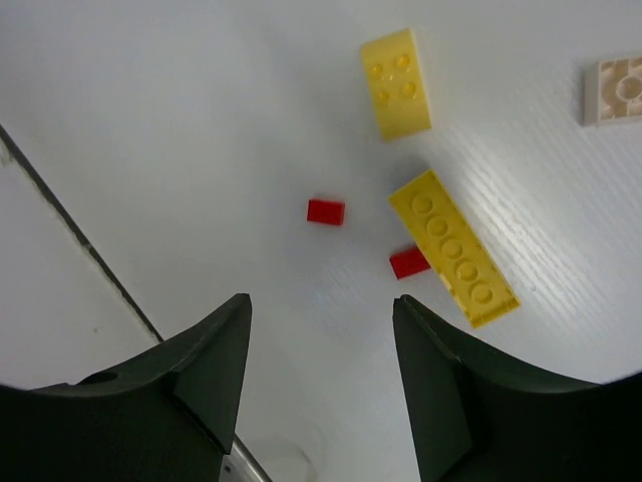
What distance separates the spot at pixel 436,296 from the camera? Roughly is fine.
Answer:
27 cm
From this vantage point, how far off is the spot at pixel 462,227? Roughly is fine.
Answer:
23 cm
How far apart, point to point, are the spot at pixel 462,227 and the spot at pixel 152,370? Roughly is fine.
Answer:
19 cm
Can you measure the spot at pixel 7,156 to the spot at pixel 402,449? Roughly is fine.
Answer:
41 cm
What's the distance to the spot at pixel 7,156 from the camera position? Roughly is fine.
Answer:
34 cm
